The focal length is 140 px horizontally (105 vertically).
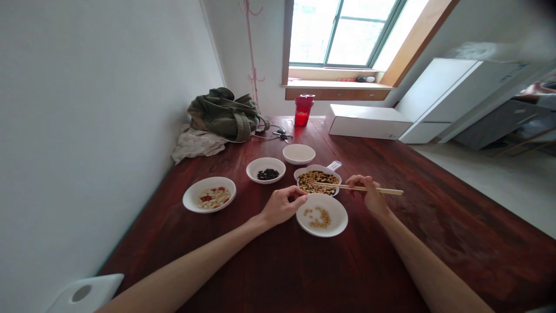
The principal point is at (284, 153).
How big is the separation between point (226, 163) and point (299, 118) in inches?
18.82

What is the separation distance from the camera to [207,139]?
0.524 metres

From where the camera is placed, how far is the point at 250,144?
0.610 m

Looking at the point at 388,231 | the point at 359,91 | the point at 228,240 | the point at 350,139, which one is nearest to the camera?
the point at 228,240

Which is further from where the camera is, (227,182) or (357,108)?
(357,108)

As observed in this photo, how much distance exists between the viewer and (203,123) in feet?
1.781

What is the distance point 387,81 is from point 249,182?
103.29 inches

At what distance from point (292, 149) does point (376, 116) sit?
1.571ft

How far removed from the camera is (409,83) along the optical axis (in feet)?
5.778

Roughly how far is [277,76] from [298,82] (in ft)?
1.031

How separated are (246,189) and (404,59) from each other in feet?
8.654

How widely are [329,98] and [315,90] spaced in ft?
0.898

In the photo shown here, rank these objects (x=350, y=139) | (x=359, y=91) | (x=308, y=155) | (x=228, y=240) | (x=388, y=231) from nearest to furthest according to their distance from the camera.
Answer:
(x=228, y=240) → (x=388, y=231) → (x=308, y=155) → (x=350, y=139) → (x=359, y=91)

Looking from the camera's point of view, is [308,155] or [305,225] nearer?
[305,225]

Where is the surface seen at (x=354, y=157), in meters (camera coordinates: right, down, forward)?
(0.287, 0.020, 0.567)

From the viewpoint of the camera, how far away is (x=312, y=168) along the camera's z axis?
47.3 cm

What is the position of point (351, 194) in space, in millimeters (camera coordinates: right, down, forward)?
(182, 147, 376)

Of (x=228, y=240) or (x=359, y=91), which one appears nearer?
(x=228, y=240)

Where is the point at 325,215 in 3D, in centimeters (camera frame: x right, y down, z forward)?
(10.5, 21.1, 35.4)

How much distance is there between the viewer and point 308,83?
5.747ft

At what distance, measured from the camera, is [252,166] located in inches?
16.98

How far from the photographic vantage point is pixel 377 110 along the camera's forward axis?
717mm

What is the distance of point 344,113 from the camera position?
659 mm
